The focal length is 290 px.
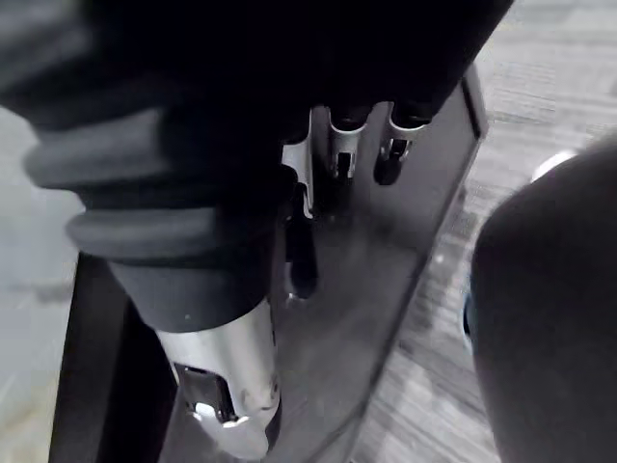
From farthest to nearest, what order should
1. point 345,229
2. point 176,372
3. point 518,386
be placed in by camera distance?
point 345,229 → point 518,386 → point 176,372

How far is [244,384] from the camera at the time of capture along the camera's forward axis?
0.066m

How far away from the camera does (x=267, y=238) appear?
0.207 ft

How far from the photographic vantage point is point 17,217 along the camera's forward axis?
0.303 feet

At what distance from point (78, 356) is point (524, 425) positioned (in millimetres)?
160

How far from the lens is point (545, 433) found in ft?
0.343

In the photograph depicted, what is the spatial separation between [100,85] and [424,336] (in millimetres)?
651

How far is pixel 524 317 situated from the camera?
0.360 feet

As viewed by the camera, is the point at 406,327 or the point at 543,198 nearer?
the point at 543,198

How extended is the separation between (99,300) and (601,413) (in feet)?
0.493

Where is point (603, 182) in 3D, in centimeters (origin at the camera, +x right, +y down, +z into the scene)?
(9.7, -1.9, 9.2)

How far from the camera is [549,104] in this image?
1.565ft

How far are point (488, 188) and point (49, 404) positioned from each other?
0.624m

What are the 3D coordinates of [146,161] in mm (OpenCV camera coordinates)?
(-23, -12, 42)

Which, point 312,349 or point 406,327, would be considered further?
point 406,327

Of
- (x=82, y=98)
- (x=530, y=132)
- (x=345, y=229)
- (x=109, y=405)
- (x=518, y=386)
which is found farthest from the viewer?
(x=530, y=132)

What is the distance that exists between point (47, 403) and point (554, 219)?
0.652 ft

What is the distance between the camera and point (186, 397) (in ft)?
0.215

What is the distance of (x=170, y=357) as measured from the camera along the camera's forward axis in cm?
6.4

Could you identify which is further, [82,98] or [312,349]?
[312,349]

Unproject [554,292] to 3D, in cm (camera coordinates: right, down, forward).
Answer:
(8.7, 1.8, 9.9)

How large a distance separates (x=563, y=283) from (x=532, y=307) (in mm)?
15

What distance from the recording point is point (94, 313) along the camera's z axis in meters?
0.082
